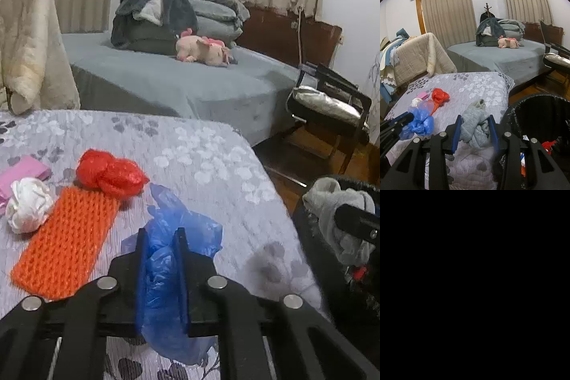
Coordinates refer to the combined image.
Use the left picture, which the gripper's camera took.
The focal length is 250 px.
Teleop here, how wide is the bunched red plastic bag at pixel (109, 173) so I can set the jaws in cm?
roughly 4.5 cm
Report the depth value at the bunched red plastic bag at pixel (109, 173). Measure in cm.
I'd estimate 26.5 cm.
